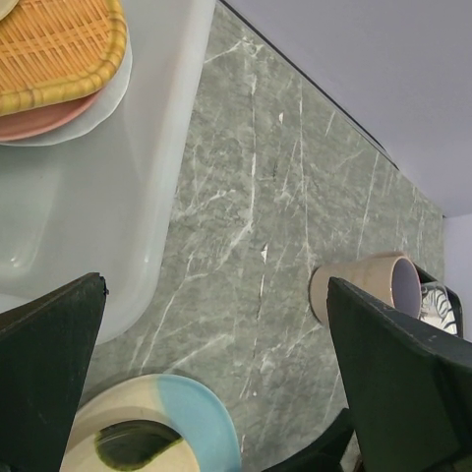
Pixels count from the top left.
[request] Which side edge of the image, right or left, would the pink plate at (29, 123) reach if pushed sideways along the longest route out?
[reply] right
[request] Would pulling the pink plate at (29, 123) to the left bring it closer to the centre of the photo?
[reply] no
